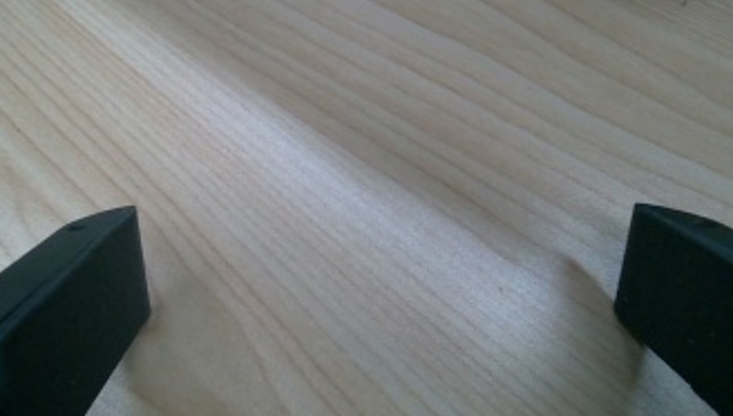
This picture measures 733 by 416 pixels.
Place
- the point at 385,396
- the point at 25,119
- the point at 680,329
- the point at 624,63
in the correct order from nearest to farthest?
the point at 680,329 → the point at 385,396 → the point at 25,119 → the point at 624,63

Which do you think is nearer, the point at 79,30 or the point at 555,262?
the point at 555,262

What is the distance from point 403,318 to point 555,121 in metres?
0.069

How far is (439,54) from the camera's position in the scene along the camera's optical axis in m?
0.143

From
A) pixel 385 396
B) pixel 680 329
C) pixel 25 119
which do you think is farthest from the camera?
pixel 25 119

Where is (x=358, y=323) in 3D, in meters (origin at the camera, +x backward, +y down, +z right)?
(-0.109, 0.025, -0.002)

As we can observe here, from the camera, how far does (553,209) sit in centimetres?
12.4

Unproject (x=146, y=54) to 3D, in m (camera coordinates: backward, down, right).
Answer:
(-0.136, -0.045, -0.065)

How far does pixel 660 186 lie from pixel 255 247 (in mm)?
103

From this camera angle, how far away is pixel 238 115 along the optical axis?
0.130m

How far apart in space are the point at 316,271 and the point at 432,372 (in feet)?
0.109

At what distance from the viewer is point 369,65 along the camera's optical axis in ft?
0.458

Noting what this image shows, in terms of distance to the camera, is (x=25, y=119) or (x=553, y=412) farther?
(x=25, y=119)

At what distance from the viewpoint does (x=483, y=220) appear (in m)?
0.121

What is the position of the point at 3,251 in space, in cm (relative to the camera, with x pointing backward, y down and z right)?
(-10.9, 1.0, -8.6)

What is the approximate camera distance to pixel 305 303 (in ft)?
0.361

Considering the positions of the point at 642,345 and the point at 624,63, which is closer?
the point at 642,345

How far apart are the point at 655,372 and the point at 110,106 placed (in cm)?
14.8

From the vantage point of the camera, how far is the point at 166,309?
0.351 feet

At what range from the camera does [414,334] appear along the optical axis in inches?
4.28

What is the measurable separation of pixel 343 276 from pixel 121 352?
49mm

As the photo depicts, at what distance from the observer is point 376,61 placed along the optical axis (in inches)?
5.52

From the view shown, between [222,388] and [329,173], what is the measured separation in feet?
0.183
